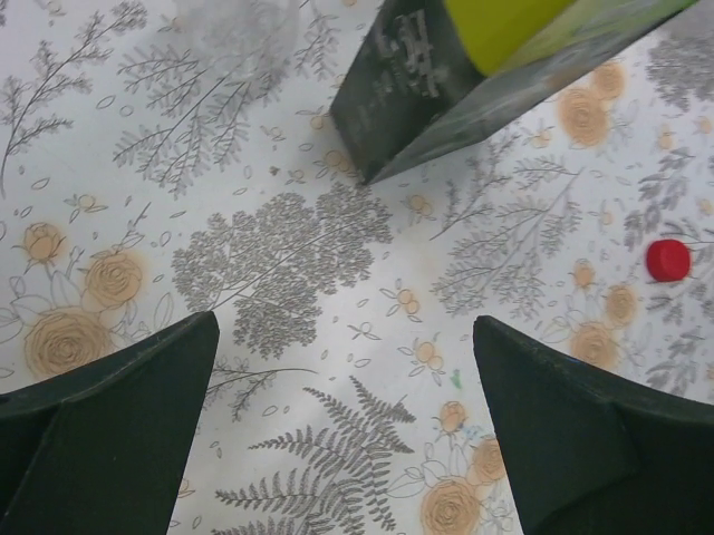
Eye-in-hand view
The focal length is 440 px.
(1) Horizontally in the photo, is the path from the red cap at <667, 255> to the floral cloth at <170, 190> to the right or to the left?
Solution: left
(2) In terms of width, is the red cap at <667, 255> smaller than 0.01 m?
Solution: no
